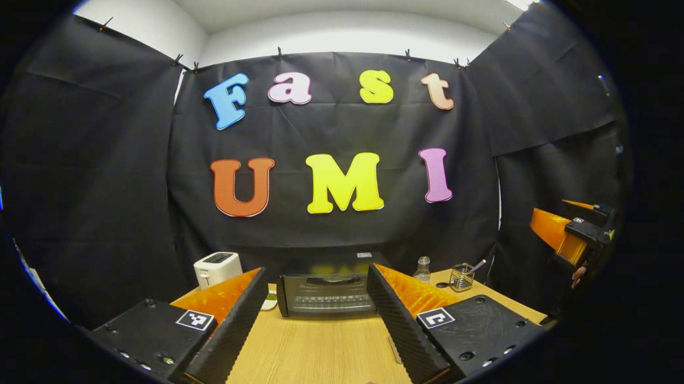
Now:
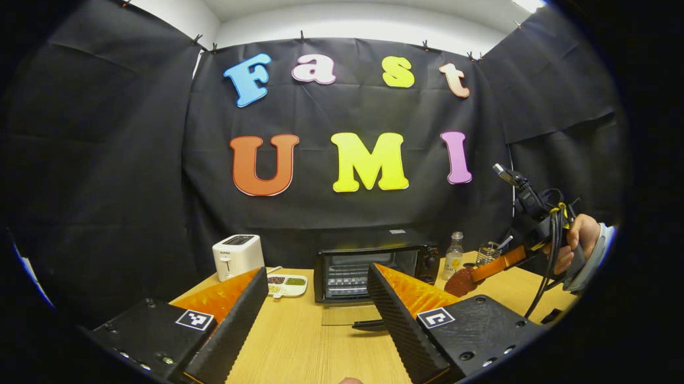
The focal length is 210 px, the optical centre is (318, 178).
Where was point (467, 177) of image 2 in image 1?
[447, 195]
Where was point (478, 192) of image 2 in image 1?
[461, 208]
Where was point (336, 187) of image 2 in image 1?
[310, 208]
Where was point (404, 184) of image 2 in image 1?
[379, 204]
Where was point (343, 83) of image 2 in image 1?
[319, 102]
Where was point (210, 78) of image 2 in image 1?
[192, 99]
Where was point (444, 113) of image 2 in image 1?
[424, 128]
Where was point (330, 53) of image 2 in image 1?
[307, 70]
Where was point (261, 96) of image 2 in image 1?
[238, 118]
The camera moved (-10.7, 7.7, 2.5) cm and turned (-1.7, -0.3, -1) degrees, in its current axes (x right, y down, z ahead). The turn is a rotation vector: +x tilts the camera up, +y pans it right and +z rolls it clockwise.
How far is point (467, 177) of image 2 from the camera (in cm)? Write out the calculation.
Match in image 1: (447, 195)
Lens distortion: too large to triangulate
Depth by eye ≈ 82.7 cm
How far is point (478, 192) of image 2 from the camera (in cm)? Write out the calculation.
Match in image 1: (461, 208)
Lens distortion: too large to triangulate
Depth by eye ≈ 83.0 cm
